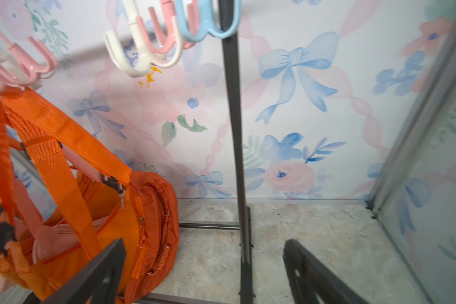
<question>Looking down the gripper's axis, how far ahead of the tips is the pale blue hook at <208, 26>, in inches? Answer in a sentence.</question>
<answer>For the fingertips to be even with the pale blue hook at <208, 26>, the arm must advance 4.9 inches.</answer>
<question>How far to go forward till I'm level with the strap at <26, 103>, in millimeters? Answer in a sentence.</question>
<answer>The strap at <26, 103> lies ahead of the gripper tips, along the gripper axis, by 179 millimeters.</answer>
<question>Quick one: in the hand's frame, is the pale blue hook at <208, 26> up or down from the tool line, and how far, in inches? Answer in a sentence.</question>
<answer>For the arm to point straight at the pale blue hook at <208, 26>, its up/down shift in gripper coordinates is 4.5 inches up.</answer>
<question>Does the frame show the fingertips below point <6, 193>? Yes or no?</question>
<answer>Yes.</answer>
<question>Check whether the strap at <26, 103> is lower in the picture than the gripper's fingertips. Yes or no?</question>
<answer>No.</answer>
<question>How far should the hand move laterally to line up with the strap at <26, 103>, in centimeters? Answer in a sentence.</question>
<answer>The lateral move that lines the hand up with the strap at <26, 103> is 25.8 centimeters left.</answer>
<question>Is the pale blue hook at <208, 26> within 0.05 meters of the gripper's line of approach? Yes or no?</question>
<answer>no</answer>
